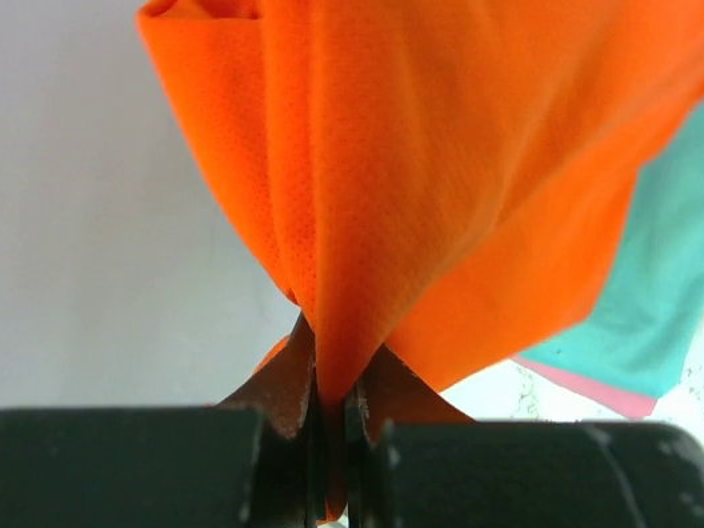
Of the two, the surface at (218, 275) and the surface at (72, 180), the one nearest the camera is the surface at (72, 180).
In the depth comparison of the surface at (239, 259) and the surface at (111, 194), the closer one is the surface at (111, 194).
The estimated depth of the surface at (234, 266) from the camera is 32.6 cm.
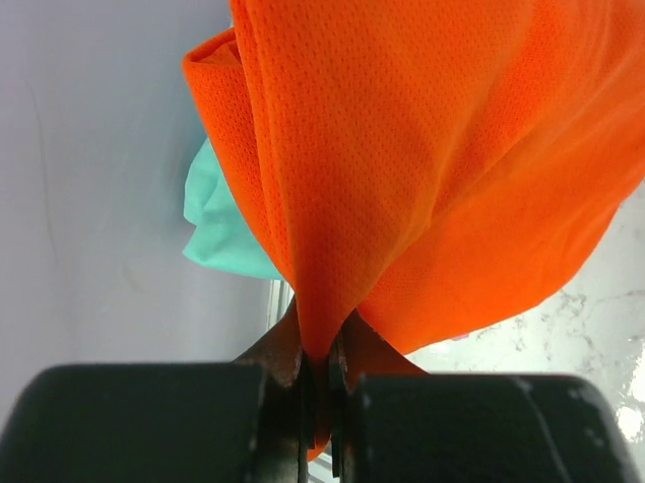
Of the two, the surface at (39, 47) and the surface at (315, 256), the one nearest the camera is the surface at (315, 256).
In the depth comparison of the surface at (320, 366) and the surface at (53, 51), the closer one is the surface at (320, 366).
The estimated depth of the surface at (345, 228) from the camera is 9.4 cm.
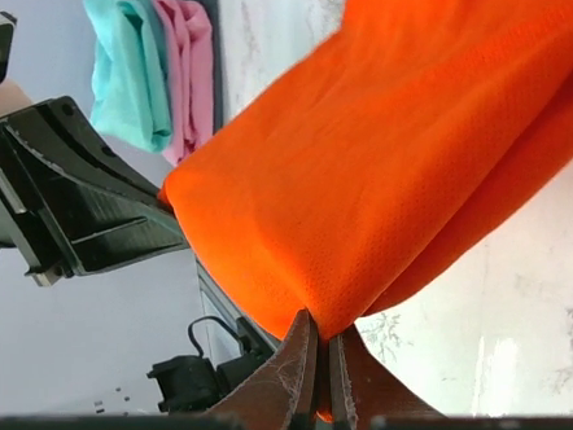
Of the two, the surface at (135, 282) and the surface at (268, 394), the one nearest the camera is the surface at (268, 394).
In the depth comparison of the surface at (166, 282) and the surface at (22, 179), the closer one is the surface at (22, 179).
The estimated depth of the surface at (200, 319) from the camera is 94.5 cm.
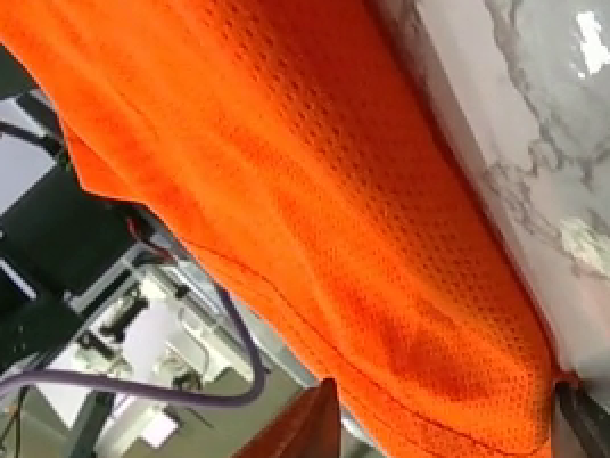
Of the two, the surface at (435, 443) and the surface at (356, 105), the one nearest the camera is the surface at (356, 105).
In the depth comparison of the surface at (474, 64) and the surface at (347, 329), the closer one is the surface at (474, 64).
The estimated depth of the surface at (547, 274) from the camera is 10.8 cm.
